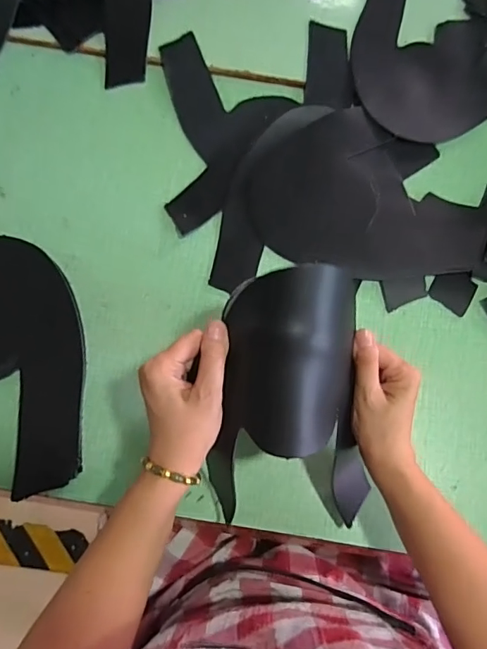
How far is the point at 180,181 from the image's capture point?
1.879ft

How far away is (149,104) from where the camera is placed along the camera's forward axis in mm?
607

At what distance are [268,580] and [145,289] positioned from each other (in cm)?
31.8

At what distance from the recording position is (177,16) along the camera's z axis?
0.63m

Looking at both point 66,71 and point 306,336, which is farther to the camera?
point 66,71

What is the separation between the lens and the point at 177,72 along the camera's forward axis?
0.62m

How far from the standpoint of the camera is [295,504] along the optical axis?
1.542ft

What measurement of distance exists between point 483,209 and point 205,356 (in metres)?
0.39

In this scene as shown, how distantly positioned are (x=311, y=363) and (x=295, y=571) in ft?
0.74

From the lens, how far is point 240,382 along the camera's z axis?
1.217 feet

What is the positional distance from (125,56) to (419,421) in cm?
56.0

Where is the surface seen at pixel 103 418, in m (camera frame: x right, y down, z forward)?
(-0.142, 0.098, 0.492)

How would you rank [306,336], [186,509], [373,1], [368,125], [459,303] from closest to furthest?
[306,336]
[186,509]
[459,303]
[368,125]
[373,1]

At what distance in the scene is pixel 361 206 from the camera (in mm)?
554

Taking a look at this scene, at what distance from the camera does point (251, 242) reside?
550 mm

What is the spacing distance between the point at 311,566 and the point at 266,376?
22.4 centimetres

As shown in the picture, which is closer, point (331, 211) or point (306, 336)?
point (306, 336)

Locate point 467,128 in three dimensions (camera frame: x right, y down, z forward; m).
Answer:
(0.274, -0.237, 0.589)

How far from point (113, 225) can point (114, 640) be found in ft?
1.33

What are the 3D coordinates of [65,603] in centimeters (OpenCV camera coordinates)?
(-12.7, 20.0, 34.1)

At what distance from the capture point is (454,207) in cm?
56.2

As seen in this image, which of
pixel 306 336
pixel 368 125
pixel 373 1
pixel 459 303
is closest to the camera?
pixel 306 336

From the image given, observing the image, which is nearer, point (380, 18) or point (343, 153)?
point (343, 153)
